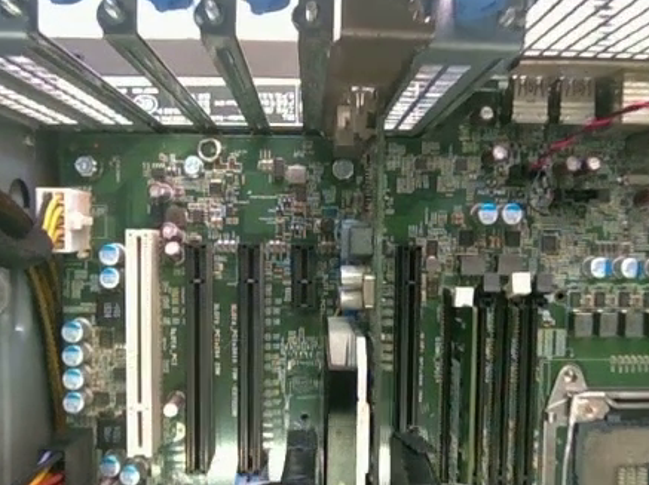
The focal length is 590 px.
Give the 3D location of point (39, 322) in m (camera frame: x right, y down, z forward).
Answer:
(-0.110, 0.031, 0.224)

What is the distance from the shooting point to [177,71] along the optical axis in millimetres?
153

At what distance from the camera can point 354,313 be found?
169 millimetres

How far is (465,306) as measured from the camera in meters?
0.214

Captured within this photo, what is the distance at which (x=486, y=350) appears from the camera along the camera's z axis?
0.758 feet

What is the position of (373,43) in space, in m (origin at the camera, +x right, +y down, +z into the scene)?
(0.010, -0.041, 0.123)

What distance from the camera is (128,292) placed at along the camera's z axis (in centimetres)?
21.7

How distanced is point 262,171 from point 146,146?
1.82 inches

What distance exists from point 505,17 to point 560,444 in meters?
0.179

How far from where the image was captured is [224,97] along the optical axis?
17.9 centimetres

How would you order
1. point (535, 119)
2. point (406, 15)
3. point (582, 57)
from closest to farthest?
point (406, 15), point (582, 57), point (535, 119)

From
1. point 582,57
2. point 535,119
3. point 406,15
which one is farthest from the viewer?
point 535,119

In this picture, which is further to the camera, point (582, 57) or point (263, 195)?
point (263, 195)

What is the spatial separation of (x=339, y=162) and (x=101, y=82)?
0.319ft

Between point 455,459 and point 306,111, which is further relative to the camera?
point 455,459

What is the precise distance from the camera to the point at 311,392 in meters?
0.232

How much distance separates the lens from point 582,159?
0.226 m

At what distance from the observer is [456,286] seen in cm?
21.5

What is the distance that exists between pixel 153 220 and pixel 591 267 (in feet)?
0.566

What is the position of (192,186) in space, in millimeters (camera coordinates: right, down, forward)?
(-52, -22, 231)

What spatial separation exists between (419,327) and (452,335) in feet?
0.049

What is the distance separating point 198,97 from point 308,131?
58mm

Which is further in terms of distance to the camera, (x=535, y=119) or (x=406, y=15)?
(x=535, y=119)
